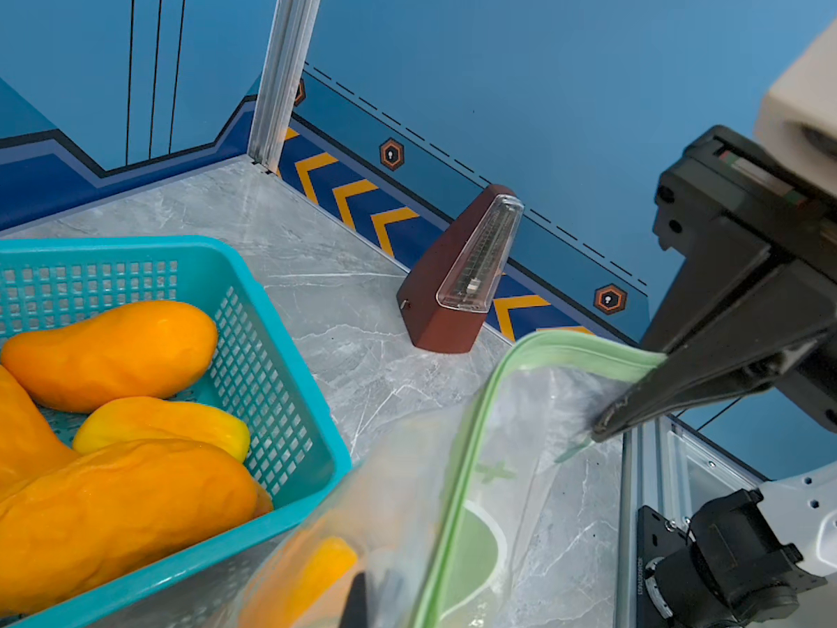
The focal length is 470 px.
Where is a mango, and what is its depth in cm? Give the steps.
Pixel: (141, 351)
Edges: (103, 313), (119, 397)
Span in the image = √((119 − 103)² + (397 − 313)²) = 86 px
Actual span ≈ 6.5 cm
Depth = focal length × actual span / span in the image = 470 × 6.5 / 86 = 35.5 cm
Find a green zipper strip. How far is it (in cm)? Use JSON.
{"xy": [550, 348], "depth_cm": 13.3}
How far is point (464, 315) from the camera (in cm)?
60.2
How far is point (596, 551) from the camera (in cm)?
50.7
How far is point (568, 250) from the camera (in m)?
0.69
